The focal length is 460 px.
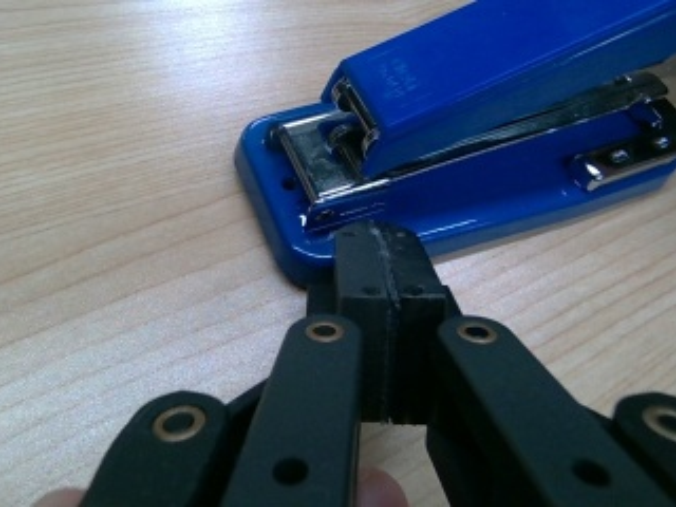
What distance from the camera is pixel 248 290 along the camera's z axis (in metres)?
0.109

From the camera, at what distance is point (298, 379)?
0.194 ft

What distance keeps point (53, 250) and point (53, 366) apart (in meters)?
0.028

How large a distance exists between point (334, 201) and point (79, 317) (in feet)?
0.204

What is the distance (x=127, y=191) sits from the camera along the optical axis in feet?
0.383

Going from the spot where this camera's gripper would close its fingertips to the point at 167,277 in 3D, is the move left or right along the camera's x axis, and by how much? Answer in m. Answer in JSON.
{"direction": "left", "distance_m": 0.047}

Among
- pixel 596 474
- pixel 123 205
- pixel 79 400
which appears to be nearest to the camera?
pixel 596 474

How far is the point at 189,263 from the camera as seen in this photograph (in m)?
0.110

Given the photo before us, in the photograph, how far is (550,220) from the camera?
13.2 centimetres

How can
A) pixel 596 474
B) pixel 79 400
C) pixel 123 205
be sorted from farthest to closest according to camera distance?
pixel 123 205, pixel 79 400, pixel 596 474

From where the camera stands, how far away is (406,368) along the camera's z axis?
0.250 feet

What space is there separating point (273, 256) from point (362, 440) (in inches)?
1.87

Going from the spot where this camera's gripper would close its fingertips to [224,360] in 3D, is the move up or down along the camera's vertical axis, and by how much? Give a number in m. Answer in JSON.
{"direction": "down", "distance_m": 0.021}

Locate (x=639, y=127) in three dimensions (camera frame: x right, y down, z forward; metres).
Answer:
(0.090, -0.038, 0.140)

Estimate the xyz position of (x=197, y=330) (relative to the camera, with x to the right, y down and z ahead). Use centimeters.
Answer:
(-3.2, 1.7, 10.2)

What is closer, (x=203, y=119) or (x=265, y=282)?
(x=265, y=282)

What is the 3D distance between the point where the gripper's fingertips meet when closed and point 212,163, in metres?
0.051

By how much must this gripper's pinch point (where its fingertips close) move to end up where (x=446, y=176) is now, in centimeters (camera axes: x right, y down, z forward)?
(2.1, -2.2, 0.7)

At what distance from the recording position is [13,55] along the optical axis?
13.3cm

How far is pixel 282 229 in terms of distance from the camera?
107 millimetres

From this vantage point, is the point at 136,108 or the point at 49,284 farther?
the point at 136,108

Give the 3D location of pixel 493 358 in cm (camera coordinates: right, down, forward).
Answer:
(2.1, 1.4, 6.4)

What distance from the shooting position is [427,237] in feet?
0.370

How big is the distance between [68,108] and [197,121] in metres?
0.036

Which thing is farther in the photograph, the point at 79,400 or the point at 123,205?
the point at 123,205

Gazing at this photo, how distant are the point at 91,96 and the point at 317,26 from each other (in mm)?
80

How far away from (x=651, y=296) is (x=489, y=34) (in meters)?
0.084
